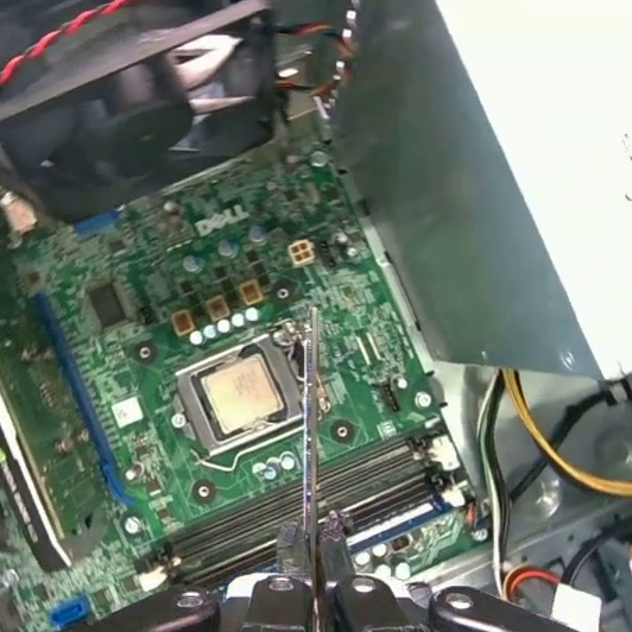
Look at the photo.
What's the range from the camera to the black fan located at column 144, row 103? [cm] roughly 16.6 centimetres
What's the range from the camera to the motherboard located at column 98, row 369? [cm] roughly 27.8 centimetres
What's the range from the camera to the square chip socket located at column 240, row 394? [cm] roughly 27.2 centimetres
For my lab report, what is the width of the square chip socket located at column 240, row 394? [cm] roughly 5.6 centimetres
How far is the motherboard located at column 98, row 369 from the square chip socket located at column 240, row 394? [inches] roughly 2.9 inches
